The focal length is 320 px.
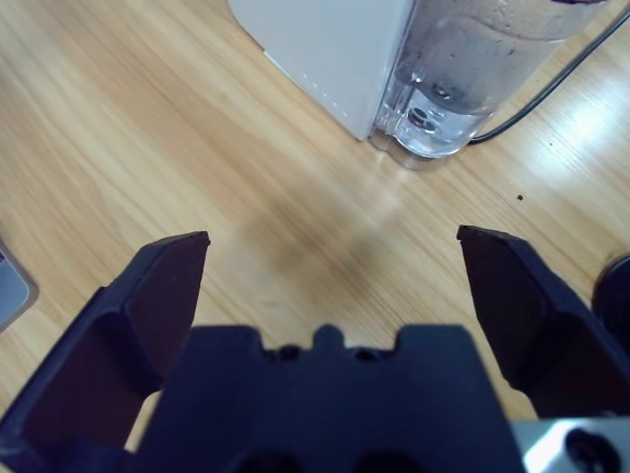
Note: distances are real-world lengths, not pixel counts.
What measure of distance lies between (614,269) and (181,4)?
0.455 m

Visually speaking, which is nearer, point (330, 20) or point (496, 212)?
point (330, 20)

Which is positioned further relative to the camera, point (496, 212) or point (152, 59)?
point (152, 59)

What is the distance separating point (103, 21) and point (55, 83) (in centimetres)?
7.5

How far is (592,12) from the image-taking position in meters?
0.131

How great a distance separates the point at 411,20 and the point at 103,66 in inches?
10.87

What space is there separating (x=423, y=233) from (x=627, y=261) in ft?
0.568

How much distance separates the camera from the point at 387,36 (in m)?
0.181

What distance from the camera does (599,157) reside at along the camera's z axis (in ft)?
0.958

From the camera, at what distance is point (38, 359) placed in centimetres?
24.0

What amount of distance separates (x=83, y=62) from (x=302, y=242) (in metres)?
0.257

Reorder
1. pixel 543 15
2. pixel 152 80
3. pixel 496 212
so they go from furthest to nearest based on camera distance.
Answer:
pixel 152 80, pixel 496 212, pixel 543 15

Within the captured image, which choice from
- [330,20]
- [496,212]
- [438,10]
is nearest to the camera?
[438,10]

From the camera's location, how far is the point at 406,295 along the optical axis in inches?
10.21

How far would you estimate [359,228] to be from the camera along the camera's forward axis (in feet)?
0.891

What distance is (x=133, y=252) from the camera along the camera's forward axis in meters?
0.261

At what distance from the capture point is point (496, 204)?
27.9cm

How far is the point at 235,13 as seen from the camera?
301mm

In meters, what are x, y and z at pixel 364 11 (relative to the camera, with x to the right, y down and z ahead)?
(0.027, -0.123, 0.182)

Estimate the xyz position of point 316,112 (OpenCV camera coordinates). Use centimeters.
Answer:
(0.2, -11.1, 29.6)

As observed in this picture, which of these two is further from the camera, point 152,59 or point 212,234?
point 152,59

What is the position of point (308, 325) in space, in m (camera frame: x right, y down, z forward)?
(-0.005, 0.070, 0.252)

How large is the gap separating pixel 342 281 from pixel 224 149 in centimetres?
15.1
